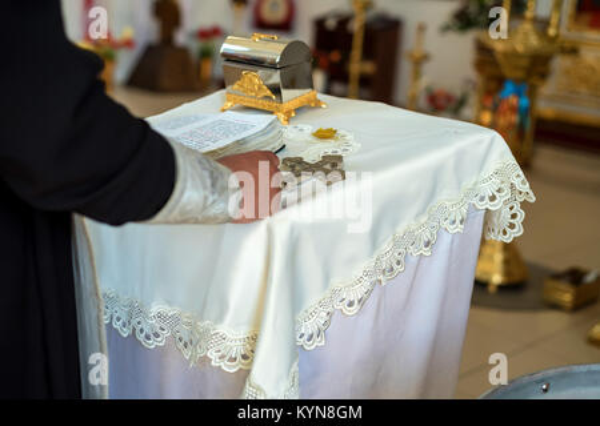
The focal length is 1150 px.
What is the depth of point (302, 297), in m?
1.761
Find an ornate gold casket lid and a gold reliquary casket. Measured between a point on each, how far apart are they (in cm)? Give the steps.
Ornate gold casket lid: at (266, 51), depth ≈ 211.0 cm
Gold reliquary casket: at (268, 75), depth ≈ 210.0 cm
Offset in the image plane ≈ 4.6 cm
Depth offset = 211.0 - 210.0 = 1.0 cm
Distance = √(offset in the image plane² + depth offset²) = √(4.6² + 1.0²) = 4.7 cm
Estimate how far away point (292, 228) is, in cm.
169.1
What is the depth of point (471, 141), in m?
2.016
